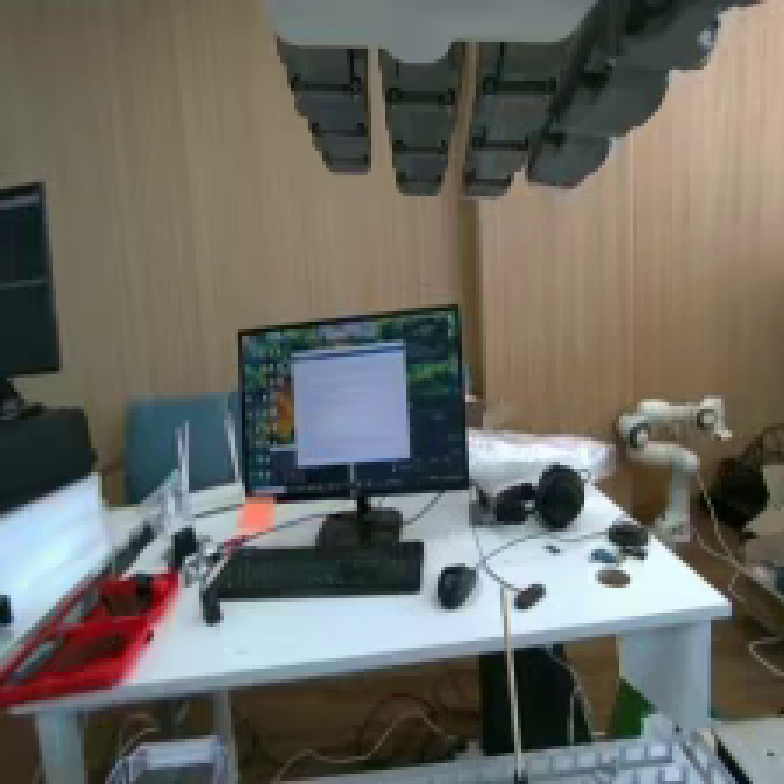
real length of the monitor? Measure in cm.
55.3 cm
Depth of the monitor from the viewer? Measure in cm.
115.7 cm
